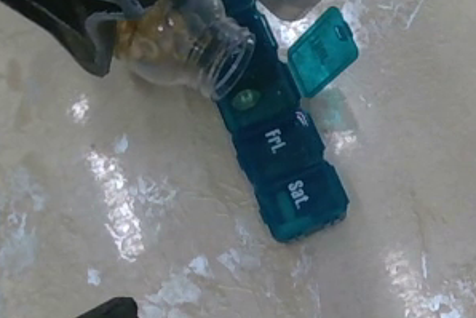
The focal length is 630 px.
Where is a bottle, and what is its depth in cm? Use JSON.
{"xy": [184, 42], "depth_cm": 27.4}
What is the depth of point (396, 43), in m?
0.333
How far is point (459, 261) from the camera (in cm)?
31.1
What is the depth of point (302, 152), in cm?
29.9
